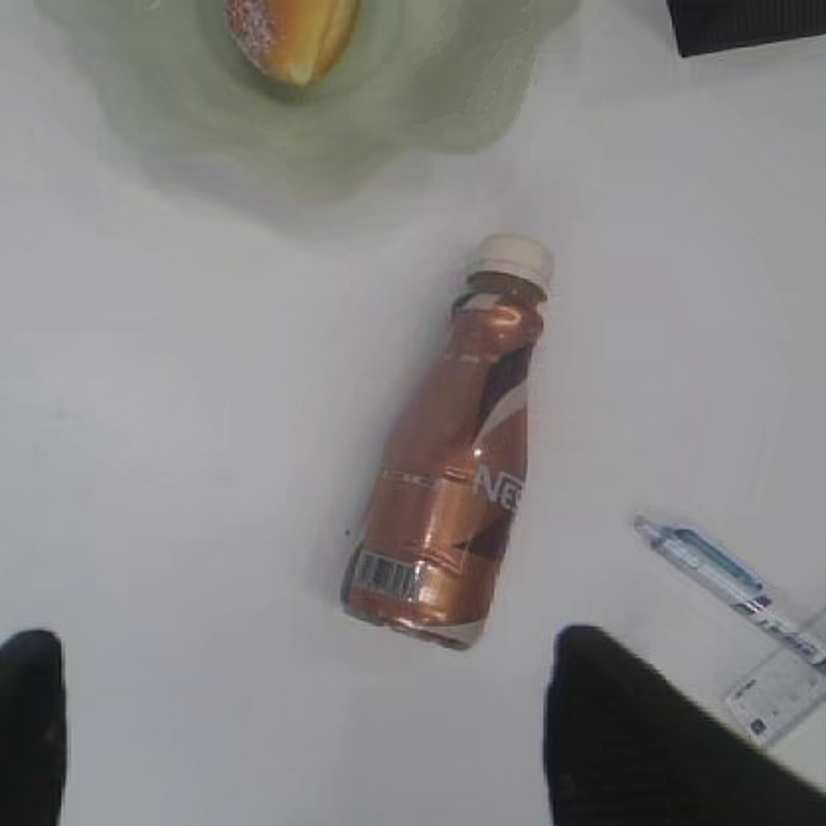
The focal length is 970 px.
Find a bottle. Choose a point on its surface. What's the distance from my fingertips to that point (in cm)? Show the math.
Where the fingertips would meet: pixel (306, 698), depth ≈ 12.0 cm
Bottle: pixel (425, 564), depth ≈ 35.9 cm
Forward = object depth − fingertip depth = 35.9 − 12.0 = 23.9 cm
Right of the fingertips ≈ 4.9 cm
Down from the fingertips ≈ 1.3 cm
Distance = √(forward² + right² + down²) = √(23.9² + 4.9² + 1.3²) = 24.4 cm
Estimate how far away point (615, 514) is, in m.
0.42
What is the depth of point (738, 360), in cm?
42.8
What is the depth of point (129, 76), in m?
0.43
